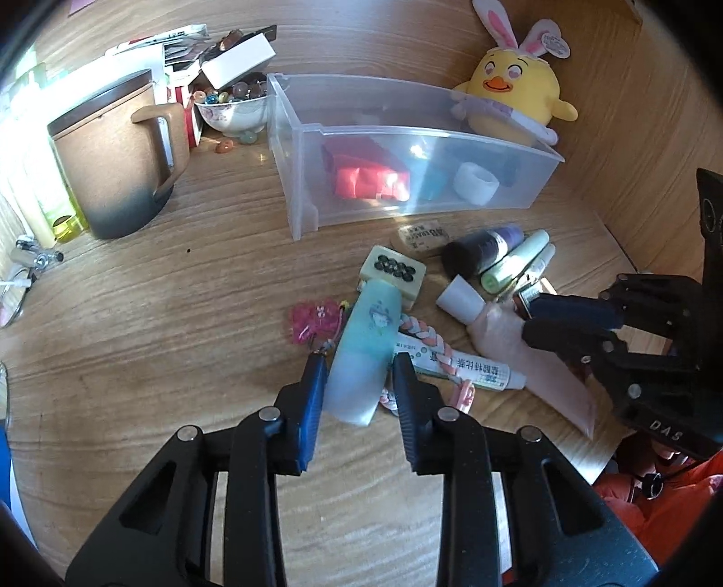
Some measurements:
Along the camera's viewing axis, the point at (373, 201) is 178mm out.
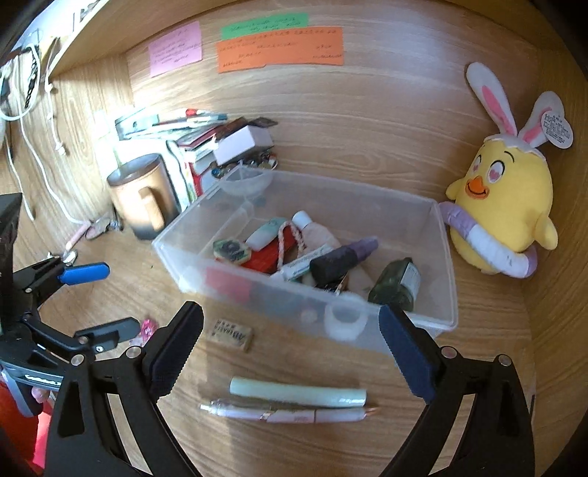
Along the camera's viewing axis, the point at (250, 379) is 164mm out.
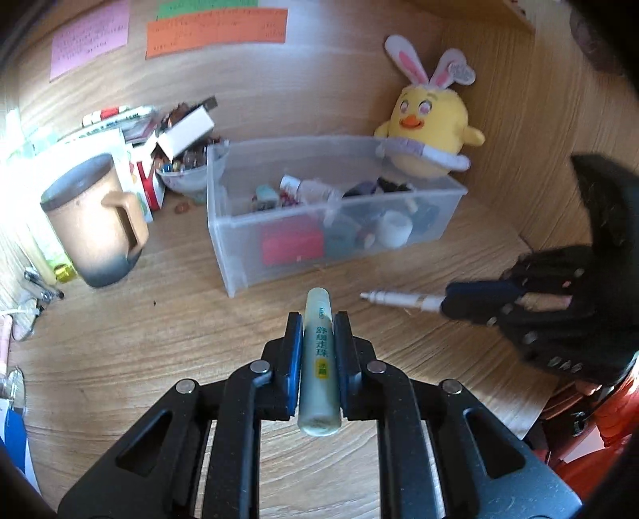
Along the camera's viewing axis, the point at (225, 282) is 181mm out.
